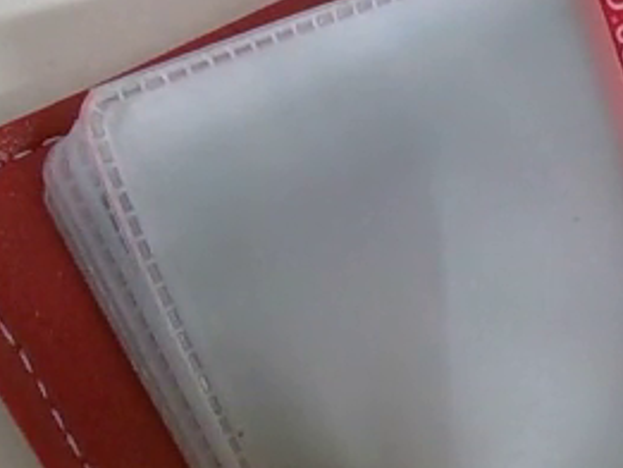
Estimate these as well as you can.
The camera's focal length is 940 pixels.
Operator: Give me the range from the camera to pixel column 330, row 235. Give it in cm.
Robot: 8.8 cm
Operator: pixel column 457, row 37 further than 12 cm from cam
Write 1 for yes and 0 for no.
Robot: 0
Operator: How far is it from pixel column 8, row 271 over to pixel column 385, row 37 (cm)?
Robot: 4.2 cm
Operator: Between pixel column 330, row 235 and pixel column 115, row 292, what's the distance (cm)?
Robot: 2.0 cm
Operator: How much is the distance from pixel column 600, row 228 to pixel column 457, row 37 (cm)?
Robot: 2.4 cm
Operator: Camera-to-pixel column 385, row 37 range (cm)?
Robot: 9.1 cm
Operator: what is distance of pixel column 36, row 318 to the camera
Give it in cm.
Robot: 9.1 cm
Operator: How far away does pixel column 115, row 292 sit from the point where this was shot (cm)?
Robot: 8.7 cm
